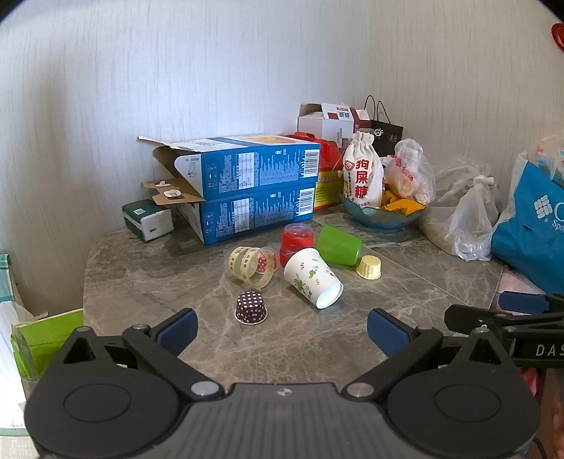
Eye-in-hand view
1. In which direction, rightward or leftward from the camera, would a sideways sweep of the green plastic cup at pixel column 339, row 245 bring it into contact with the dotted brown baking cup at pixel column 250, row 307?
Leftward.
2. Measuring horizontal pixel position from the image's left edge, is the green plastic cup at pixel column 339, row 245 nearer to that edge than the dotted brown baking cup at pixel column 250, row 307?
No.
